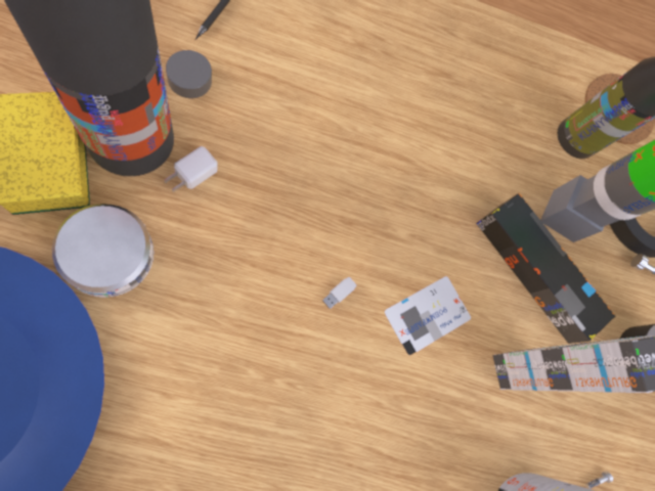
Depth estimate for the card near <427, 315>, please.
Answer: ~54.6 cm.
Tell me how far into the scene the can near <102, 250> sits, measured from the camera.
Answer: ~46.1 cm.
Check: the box near <546, 270> nearer than 110 cm to camera? (yes/no)
Answer: Yes.
Estimate depth: the point at <139, 149>.
Answer: ~47.1 cm.
what depth is the point at <103, 242> at
Answer: ~46.3 cm.
What's the depth to the point at <576, 328>?
Answer: ~54.5 cm.
Please tell me whether the point at <645, 11> or the point at <11, 337> is farther from the camera.
Answer: The point at <645, 11>.
Between the box near <546, 270> and the card near <427, 315>, how far is it?
Answer: ~13.9 cm.
